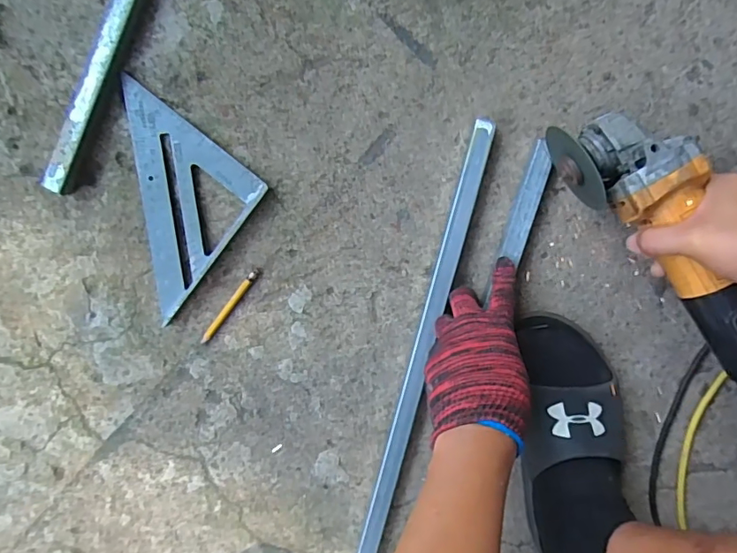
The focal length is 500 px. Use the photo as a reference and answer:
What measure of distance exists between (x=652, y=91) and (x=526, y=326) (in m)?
0.261

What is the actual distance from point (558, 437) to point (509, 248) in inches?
7.23

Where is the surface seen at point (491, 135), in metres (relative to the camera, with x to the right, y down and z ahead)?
(0.118, -0.134, 0.474)

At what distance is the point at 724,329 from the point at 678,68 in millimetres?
256

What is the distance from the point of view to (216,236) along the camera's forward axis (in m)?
0.506

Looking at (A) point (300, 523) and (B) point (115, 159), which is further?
(A) point (300, 523)

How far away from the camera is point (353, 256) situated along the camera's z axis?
51.3cm

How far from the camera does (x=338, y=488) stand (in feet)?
1.794

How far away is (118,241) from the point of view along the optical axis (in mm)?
508

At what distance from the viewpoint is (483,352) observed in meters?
0.427

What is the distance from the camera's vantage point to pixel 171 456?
54.2 centimetres

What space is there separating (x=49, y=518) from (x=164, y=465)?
0.142m

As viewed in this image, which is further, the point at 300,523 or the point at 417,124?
the point at 300,523

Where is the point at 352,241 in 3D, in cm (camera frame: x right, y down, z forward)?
(-1.7, -3.6, 51.0)

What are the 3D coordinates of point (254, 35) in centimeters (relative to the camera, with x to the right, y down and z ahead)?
(-11.1, -23.3, 48.0)

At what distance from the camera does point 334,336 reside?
1.721 feet

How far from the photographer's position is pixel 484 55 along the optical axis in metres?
0.483

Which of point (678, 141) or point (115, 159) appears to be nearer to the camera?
point (678, 141)

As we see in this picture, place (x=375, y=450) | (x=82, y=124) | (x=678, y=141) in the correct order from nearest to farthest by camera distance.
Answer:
(x=678, y=141)
(x=82, y=124)
(x=375, y=450)

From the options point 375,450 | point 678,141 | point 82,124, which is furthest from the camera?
point 375,450

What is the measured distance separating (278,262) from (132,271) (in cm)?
15.1

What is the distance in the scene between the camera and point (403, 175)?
0.500m

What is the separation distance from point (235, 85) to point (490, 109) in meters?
0.250
